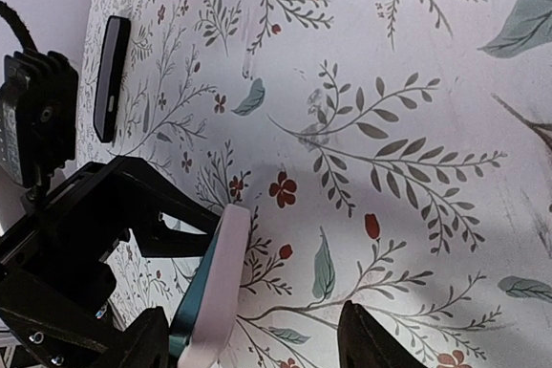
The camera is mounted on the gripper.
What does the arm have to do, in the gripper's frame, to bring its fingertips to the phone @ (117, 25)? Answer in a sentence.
Seen from the gripper's frame, the fingertips reach the phone @ (117, 25) by moving 14.5 cm to the left, 8.2 cm up and 29.3 cm forward.
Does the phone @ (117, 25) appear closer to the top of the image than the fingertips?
Yes.
